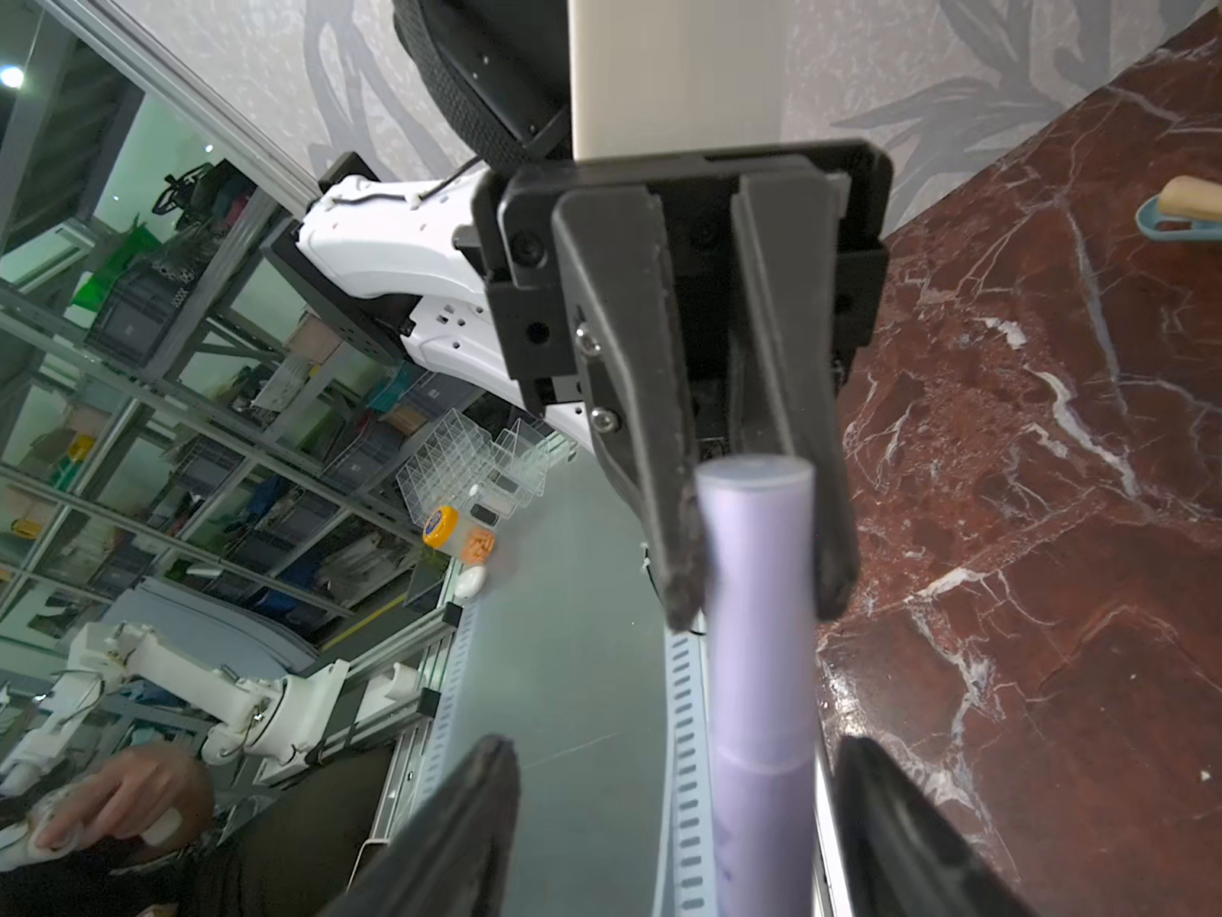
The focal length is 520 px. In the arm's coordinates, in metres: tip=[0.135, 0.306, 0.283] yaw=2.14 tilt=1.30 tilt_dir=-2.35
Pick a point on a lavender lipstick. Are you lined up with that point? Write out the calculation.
Lavender lipstick: pixel (758, 675)
Going straight down, the gripper lands at: (1023, 904)
Offset right in the image ≈ 0.029 m (measured in the arm's xy plane; from this camera angle, the point appears left of the landing spot)
Offset up in the image ≈ 0.001 m
Image right, in the arm's axes = (cos(yaw), sin(yaw)) = (cos(2.14), sin(2.14)) = (-0.539, 0.842)
Image up, in the arm's axes = (-sin(yaw), cos(yaw)) = (-0.842, -0.539)
Move = offset right · image right + offset up · image up = 0.029 · (-0.539, 0.842) + 0.001 · (-0.842, -0.539) = (-0.016, 0.024) m
Goal = tip + move = (0.135, 0.306) + (-0.016, 0.024) = (0.119, 0.330) m
Distance to move = √((-0.016)² + 0.024²) = 0.029 m
Lined up (within 0.02 m)? 0.029 ≥ 0.02, so no
